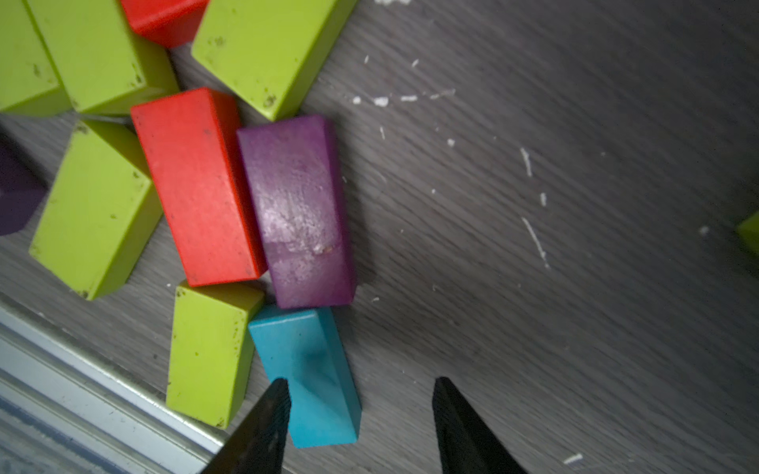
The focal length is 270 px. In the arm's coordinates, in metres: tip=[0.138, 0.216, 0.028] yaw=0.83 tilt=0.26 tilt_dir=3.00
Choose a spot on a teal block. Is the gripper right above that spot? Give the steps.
Teal block: pixel (306, 369)
Where the gripper would land: (374, 352)
Offset right in the image ≈ -0.025 m
Offset up in the image ≈ 0.001 m
Image right, in the arm's axes = (cos(yaw), sin(yaw)) = (cos(0.83), sin(0.83)) = (0.675, 0.738)
Image up, in the arm's axes = (-sin(yaw), cos(yaw)) = (-0.738, 0.675)
Move = offset right × image right + offset up × image up = -0.025 × (0.675, 0.738) + 0.001 × (-0.738, 0.675) = (-0.018, -0.018) m
New position = tip + move = (0.138, 0.216) + (-0.018, -0.018) = (0.120, 0.198) m
Length of the move = √((-0.018)² + (-0.018)²) = 0.025 m
Lined up (within 0.02 m)? 0.025 ≥ 0.02, so no
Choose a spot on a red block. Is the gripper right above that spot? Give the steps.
Red block: pixel (197, 184)
Where the gripper would land: (374, 352)
Offset right in the image ≈ -0.059 m
Offset up in the image ≈ 0.067 m
Image right, in the arm's axes = (cos(yaw), sin(yaw)) = (cos(0.83), sin(0.83)) = (0.675, 0.738)
Image up, in the arm's axes = (-sin(yaw), cos(yaw)) = (-0.738, 0.675)
Move = offset right × image right + offset up × image up = -0.059 × (0.675, 0.738) + 0.067 × (-0.738, 0.675) = (-0.089, 0.002) m
New position = tip + move = (0.138, 0.216) + (-0.089, 0.002) = (0.049, 0.218) m
Length of the move = √((-0.089)² + 0.002²) = 0.089 m
Lined up (within 0.02 m)? 0.089 ≥ 0.02, so no
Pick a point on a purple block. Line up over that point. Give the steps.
Purple block: pixel (300, 213)
Where the gripper would land: (374, 352)
Offset right in the image ≈ -0.024 m
Offset up in the image ≈ 0.058 m
Image right, in the arm's axes = (cos(yaw), sin(yaw)) = (cos(0.83), sin(0.83)) = (0.675, 0.738)
Image up, in the arm's axes = (-sin(yaw), cos(yaw)) = (-0.738, 0.675)
Move = offset right × image right + offset up × image up = -0.024 × (0.675, 0.738) + 0.058 × (-0.738, 0.675) = (-0.059, 0.021) m
New position = tip + move = (0.138, 0.216) + (-0.059, 0.021) = (0.079, 0.237) m
Length of the move = √((-0.059)² + 0.021²) = 0.063 m
Lined up before moving (within 0.02 m)? 0.063 ≥ 0.02, so no
